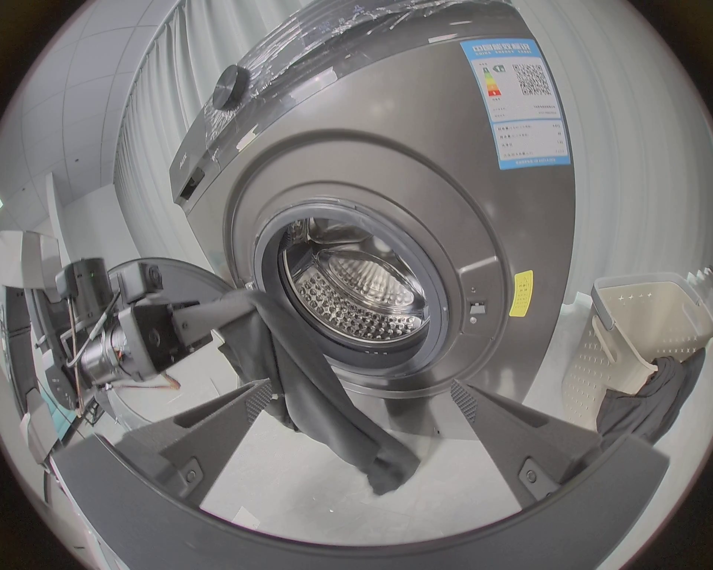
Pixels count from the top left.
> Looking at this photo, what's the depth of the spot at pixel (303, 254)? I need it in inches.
22.4in
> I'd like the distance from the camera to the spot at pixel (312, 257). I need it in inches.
24.4in
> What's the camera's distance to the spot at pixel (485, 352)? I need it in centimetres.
21.7cm
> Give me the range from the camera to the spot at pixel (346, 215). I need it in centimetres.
19.7cm
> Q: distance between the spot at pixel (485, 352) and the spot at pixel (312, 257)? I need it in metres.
0.541m
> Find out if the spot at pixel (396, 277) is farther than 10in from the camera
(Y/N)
Y
